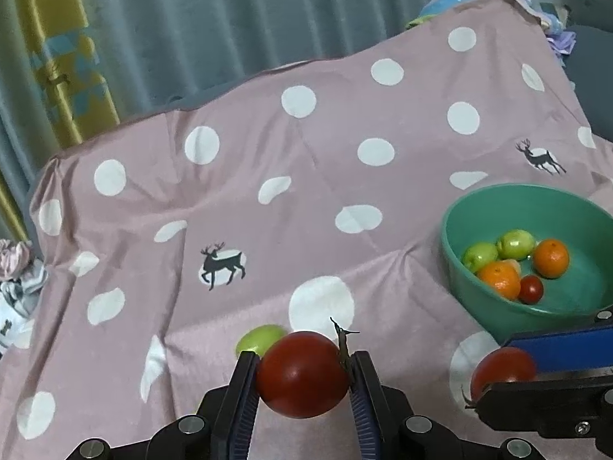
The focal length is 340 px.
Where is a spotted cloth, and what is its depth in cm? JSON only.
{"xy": [322, 175], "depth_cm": 56.7}
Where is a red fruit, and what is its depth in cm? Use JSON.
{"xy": [301, 374], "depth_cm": 9.9}
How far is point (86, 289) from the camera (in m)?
0.47
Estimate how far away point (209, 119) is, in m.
0.57
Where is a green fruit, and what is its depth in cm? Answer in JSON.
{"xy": [478, 255], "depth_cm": 32.1}
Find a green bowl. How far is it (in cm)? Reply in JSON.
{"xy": [530, 205], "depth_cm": 32.5}
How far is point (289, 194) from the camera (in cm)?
54.7
